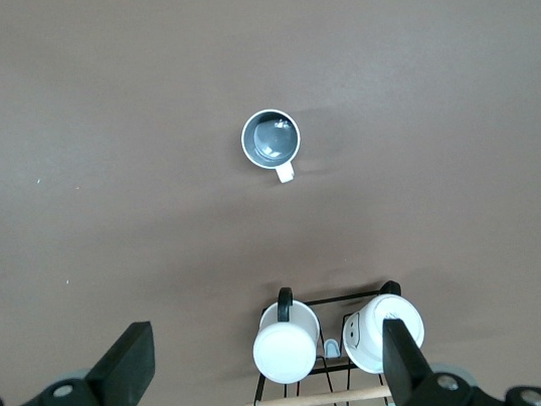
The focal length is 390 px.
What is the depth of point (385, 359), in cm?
14.6
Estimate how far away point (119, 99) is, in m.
0.642
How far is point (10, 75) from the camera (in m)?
0.644
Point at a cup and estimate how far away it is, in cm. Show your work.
Location: (286, 342)
Edge pixels: (276, 382), (298, 302)
Size in the image = √((298 − 276)² + (382 − 302)²) = 83 px
Physical size ≈ 11.6 cm
Distance from the camera = focal length × physical size / size in the image = 390 × 11.6 / 83 = 54.5 cm
